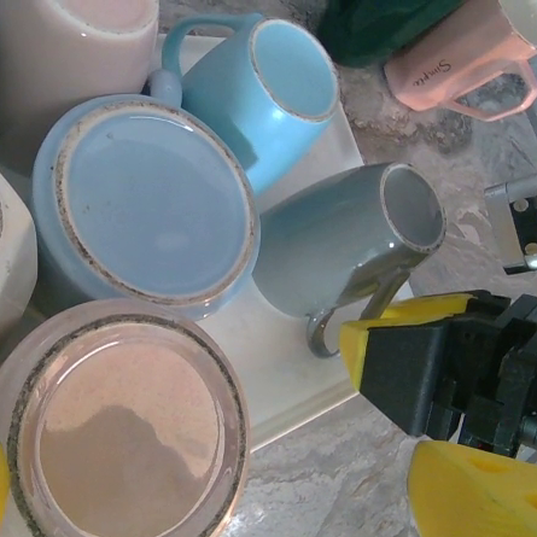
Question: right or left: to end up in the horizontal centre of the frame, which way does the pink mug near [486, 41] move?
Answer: left

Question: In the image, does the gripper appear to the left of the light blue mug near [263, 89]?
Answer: yes

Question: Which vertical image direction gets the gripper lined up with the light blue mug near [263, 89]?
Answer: up

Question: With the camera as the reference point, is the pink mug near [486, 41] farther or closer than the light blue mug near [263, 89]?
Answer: farther

